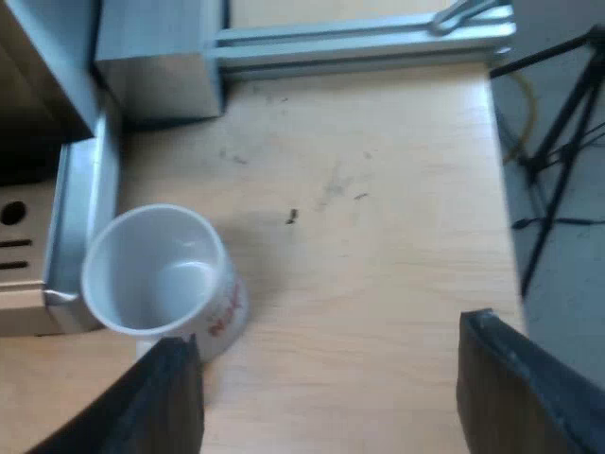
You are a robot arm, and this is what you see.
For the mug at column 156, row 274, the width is 8.0 cm.
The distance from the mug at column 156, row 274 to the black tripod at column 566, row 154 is 85.7 cm.
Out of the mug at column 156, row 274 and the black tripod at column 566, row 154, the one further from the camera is the black tripod.
